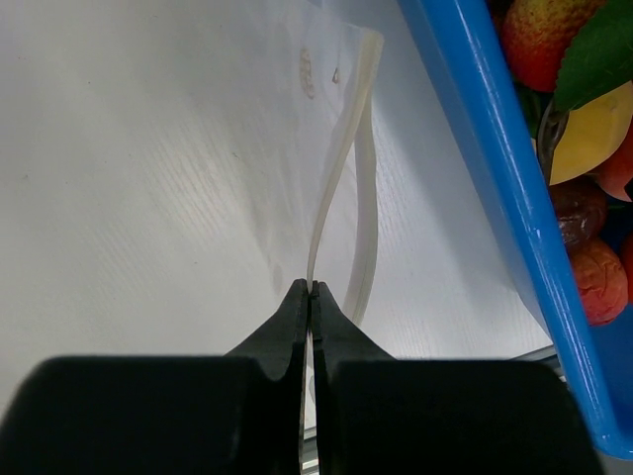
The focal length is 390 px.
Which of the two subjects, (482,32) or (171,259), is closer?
(482,32)

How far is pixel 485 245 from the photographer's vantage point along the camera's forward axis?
0.996 feet

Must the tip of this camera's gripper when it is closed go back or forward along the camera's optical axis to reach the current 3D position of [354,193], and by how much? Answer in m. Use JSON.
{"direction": "forward", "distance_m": 0.124}

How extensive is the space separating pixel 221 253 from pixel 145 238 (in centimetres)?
5.3

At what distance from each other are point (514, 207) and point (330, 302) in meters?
0.088

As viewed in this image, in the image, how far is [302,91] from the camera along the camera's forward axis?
240mm

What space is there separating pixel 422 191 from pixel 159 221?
18.8cm

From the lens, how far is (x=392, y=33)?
0.234m

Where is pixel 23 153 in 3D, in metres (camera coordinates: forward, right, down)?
(0.240, -0.186, -0.055)

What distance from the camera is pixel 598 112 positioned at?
0.594 feet

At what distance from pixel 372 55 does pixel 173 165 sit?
0.145 metres

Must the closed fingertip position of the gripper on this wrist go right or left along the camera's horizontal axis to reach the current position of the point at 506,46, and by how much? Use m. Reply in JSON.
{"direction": "right", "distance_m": 0.063}

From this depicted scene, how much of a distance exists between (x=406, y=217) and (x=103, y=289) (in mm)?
232

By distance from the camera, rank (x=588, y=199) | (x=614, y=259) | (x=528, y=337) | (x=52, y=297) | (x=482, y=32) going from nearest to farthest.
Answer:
(x=482, y=32) → (x=588, y=199) → (x=614, y=259) → (x=52, y=297) → (x=528, y=337)

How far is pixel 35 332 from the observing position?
0.293 m

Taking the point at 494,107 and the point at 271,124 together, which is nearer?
the point at 494,107

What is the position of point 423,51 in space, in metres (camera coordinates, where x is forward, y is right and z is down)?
(0.225, 0.062, -0.111)

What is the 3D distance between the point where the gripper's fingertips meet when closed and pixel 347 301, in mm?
167

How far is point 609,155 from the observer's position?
20.0 cm

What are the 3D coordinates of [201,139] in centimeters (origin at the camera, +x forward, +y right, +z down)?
(24.8, -7.5, -6.6)

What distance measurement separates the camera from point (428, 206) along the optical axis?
0.933 ft

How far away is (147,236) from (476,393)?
0.898ft

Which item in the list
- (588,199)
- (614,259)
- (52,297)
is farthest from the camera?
(52,297)

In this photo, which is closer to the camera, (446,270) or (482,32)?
(482,32)

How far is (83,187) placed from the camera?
25.2 centimetres

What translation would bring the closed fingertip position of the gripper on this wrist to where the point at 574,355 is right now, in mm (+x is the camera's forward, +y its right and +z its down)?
(39, 128, 37)

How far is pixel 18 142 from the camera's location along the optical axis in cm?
23.7
